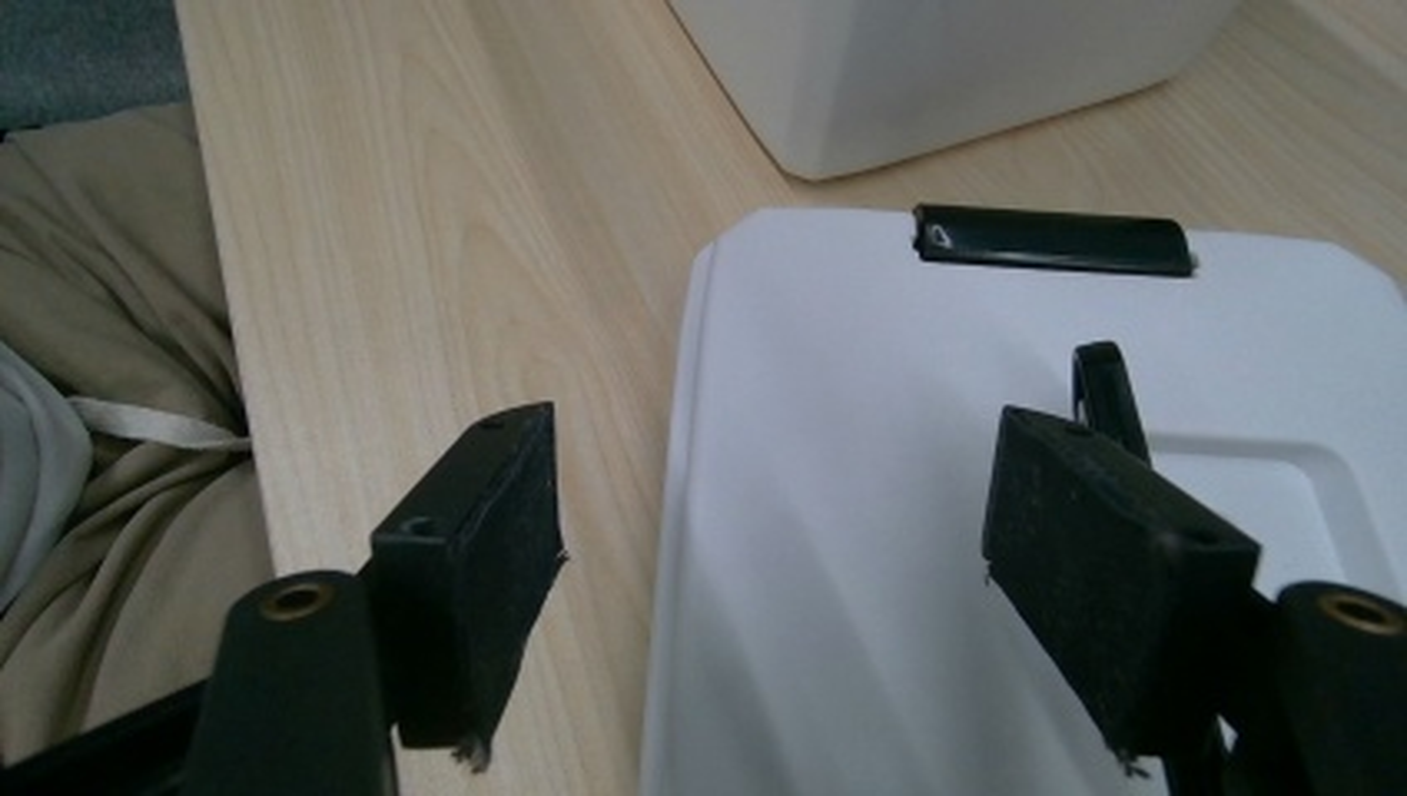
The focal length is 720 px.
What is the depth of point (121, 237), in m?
0.302
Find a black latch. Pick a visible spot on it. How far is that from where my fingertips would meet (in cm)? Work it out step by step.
Where the fingertips would meet: pixel (759, 440), depth ≈ 11.2 cm
Black latch: pixel (1053, 240), depth ≈ 17.8 cm
Forward = object depth − fingertip depth = 17.8 − 11.2 = 6.6 cm
Right of the fingertips ≈ 7.8 cm
Down from the fingertips ≈ -4.6 cm
Total distance = √(forward² + right² + down²) = √(6.6² + 7.8² + (-4.6)²) = 11.2 cm
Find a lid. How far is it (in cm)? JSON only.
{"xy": [864, 499], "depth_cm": 14.8}
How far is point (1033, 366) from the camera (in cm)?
16.4
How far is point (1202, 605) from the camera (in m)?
0.065
